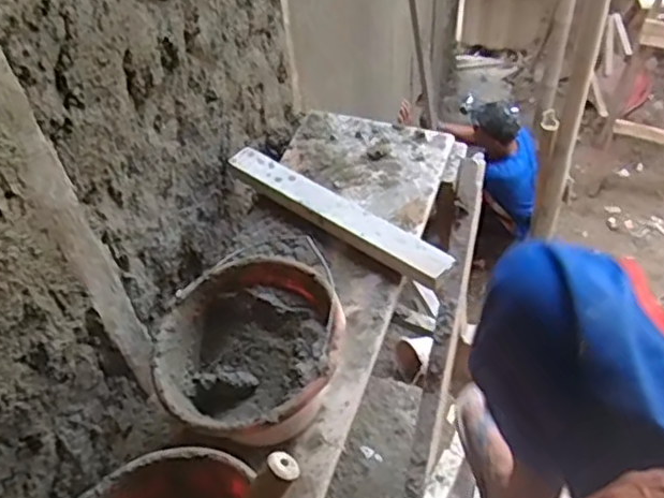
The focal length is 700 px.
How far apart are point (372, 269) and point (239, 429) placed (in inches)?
16.88

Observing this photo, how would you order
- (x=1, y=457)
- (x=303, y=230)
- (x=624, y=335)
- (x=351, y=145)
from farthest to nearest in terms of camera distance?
(x=351, y=145), (x=303, y=230), (x=1, y=457), (x=624, y=335)

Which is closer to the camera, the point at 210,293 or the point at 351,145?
the point at 210,293

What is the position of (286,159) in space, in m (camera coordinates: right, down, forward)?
(-0.089, -0.176, 1.370)

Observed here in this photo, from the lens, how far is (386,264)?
1149 millimetres

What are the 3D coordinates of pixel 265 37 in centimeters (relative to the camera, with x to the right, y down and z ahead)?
(-14.9, -47.3, 155.3)

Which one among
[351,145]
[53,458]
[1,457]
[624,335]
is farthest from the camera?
[351,145]

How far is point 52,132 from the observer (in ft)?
2.90

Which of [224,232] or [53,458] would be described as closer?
[53,458]

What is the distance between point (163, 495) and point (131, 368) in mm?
445

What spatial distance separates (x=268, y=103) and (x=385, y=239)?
64.9 centimetres

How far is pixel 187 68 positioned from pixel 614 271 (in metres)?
0.88

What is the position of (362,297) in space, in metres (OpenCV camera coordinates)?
(0.048, 0.078, 1.129)

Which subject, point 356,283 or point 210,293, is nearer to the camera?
point 210,293

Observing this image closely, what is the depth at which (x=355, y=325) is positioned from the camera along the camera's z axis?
1.10 meters

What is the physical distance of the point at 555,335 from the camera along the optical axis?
0.59m

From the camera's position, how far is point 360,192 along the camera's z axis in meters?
1.29

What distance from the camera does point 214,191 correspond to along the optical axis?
1.47 metres

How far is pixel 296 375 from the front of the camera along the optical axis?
88.5 centimetres

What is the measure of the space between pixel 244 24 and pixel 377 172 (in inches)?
16.87

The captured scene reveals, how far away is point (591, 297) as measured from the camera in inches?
22.24

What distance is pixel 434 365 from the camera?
1.36 m

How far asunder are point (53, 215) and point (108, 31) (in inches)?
10.41
